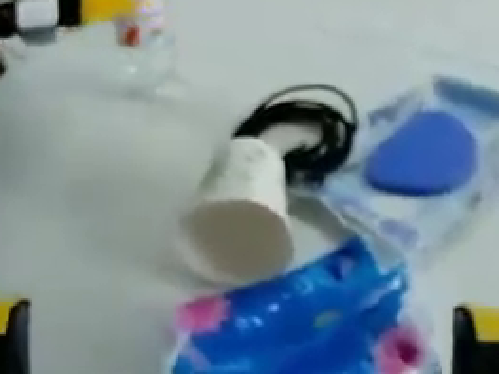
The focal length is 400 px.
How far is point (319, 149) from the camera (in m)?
0.304
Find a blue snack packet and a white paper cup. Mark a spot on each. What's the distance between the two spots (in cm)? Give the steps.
Blue snack packet: at (300, 355), depth ≈ 17.2 cm
White paper cup: at (236, 209), depth ≈ 21.4 cm
Gap in the image plane ≈ 7.4 cm
Depth gap = 21.4 - 17.2 = 4.2 cm
Straight-line distance = √(gap in the image plane² + depth gap²) = √(7.4² + 4.2²) = 8.5 cm
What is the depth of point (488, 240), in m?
0.231
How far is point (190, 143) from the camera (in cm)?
36.9
